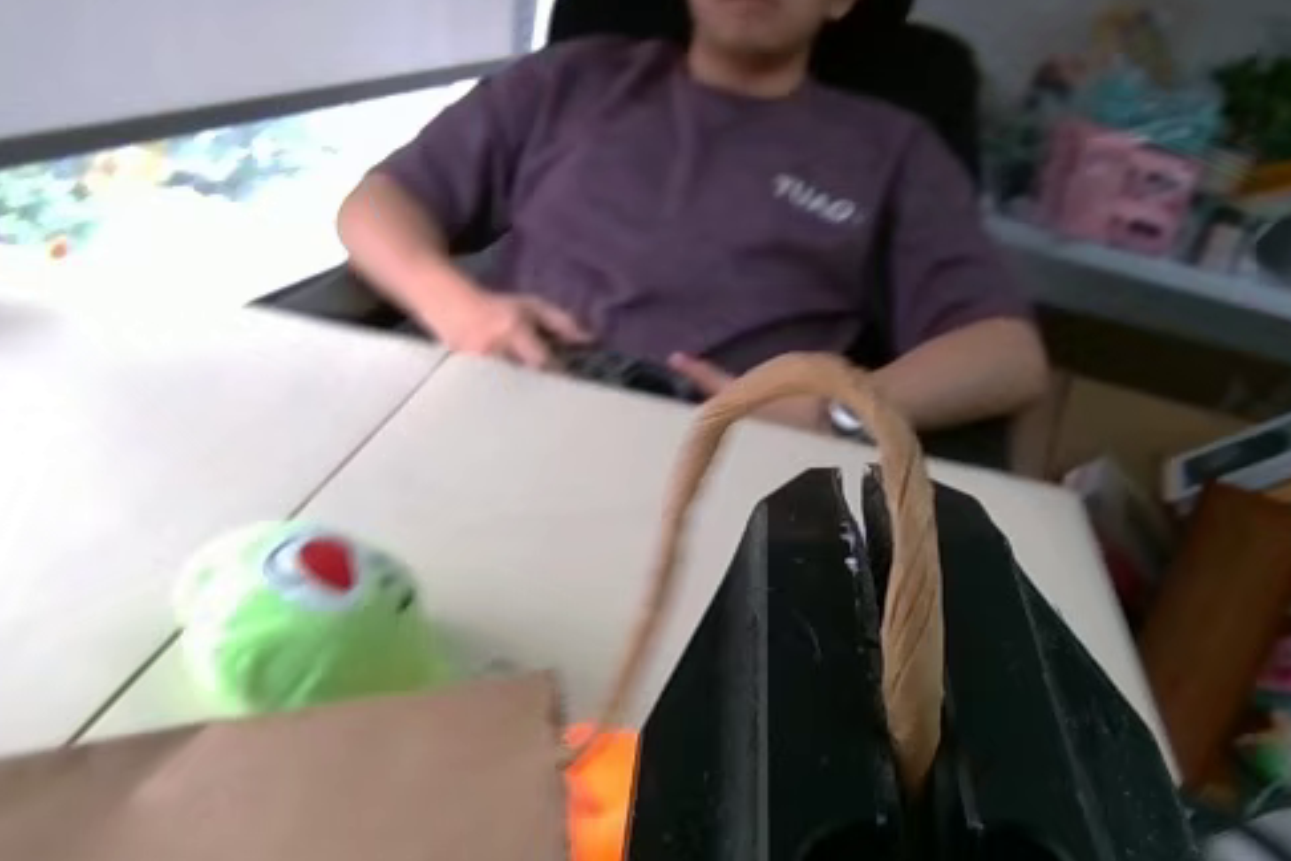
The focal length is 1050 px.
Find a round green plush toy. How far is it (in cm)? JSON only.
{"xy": [301, 615], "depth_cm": 33.9}
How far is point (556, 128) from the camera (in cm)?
104.6
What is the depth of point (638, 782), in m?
0.064
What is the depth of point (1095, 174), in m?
1.418
